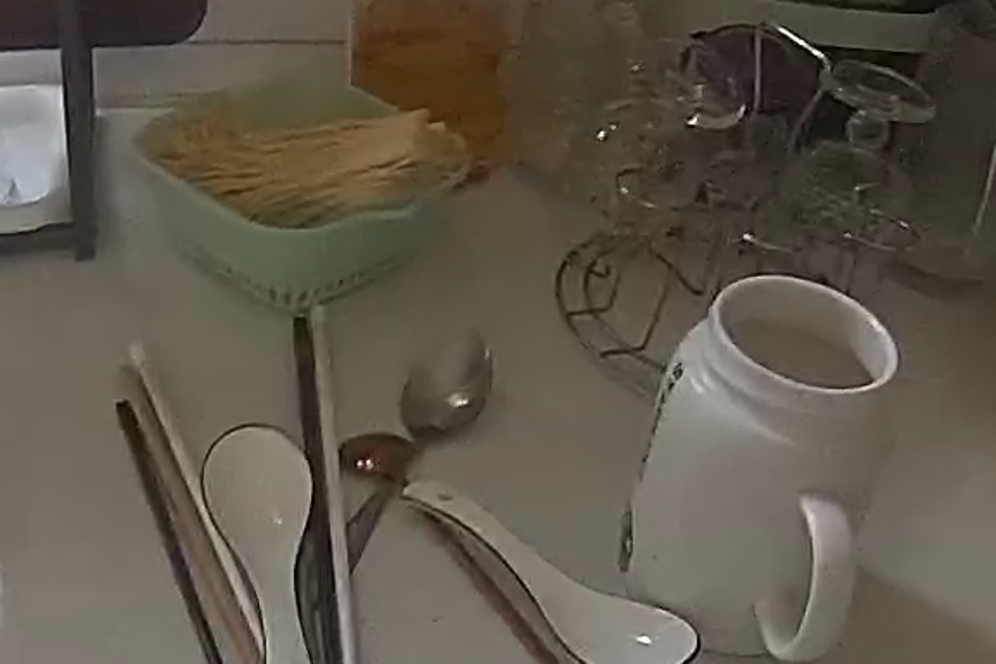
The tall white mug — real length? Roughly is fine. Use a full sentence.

The span of the tall white mug along its longest direction is 143 mm.

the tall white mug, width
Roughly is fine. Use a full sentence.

The true width of the tall white mug is 83 mm.

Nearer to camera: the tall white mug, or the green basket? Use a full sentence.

Of the tall white mug and the green basket, the camera is closer to the tall white mug.

